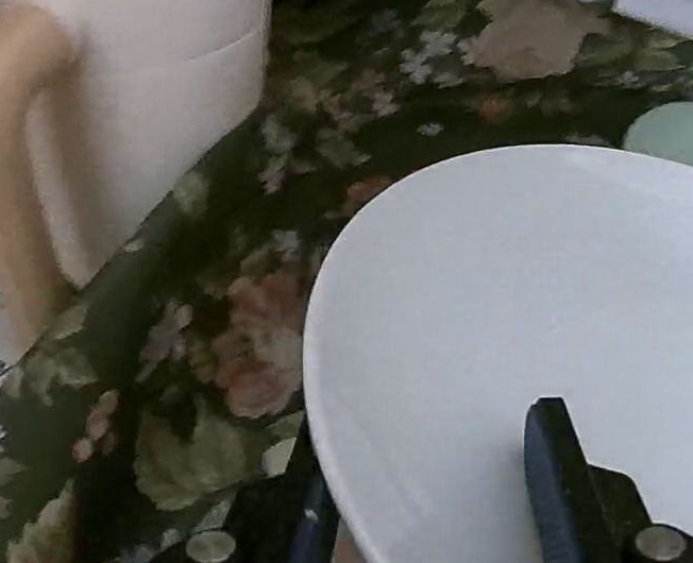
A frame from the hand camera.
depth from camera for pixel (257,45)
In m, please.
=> 0.179
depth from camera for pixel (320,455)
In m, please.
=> 0.102
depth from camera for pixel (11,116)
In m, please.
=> 0.121
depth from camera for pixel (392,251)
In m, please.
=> 0.141
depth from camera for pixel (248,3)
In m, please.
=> 0.160
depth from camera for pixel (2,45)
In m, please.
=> 0.119
